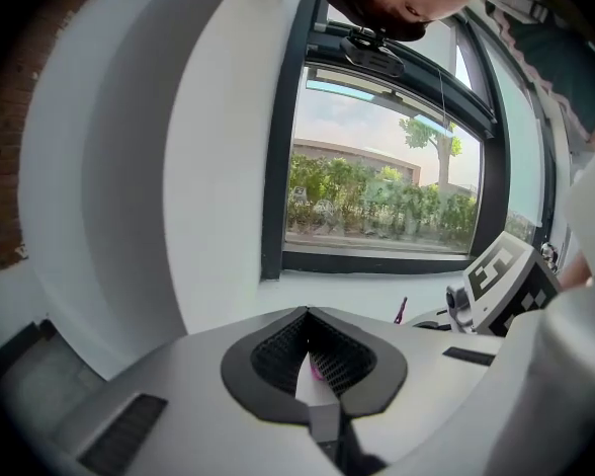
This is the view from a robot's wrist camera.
**Question:** Find the distance between pixel <358, 305> and pixel <309, 222>. Use centimeters. Round it.
**Answer:** 27

**Question:** Find the distance between pixel <296, 139> and pixel <363, 264>. Use centimeters. Round it.
**Answer:** 41

**Question:** Find the distance between pixel <353, 159> and pixel <352, 187>. Use centimeters. Round it.
**Answer:** 9

**Question:** what depth is pixel <358, 305> at
Use centimeters. Round it.
**Answer:** 28

**Question:** Pixel <353, 159> is less than 80 cm from camera, true? True or false?
**Answer:** true

**Question:** Does the gap between the lens and pixel <309, 222> exceed 30 cm? True or false?
**Answer:** true

**Question:** What depth would a depth sensor at the camera report for pixel <352, 187>, in centimeters? Round it.
**Answer:** 44

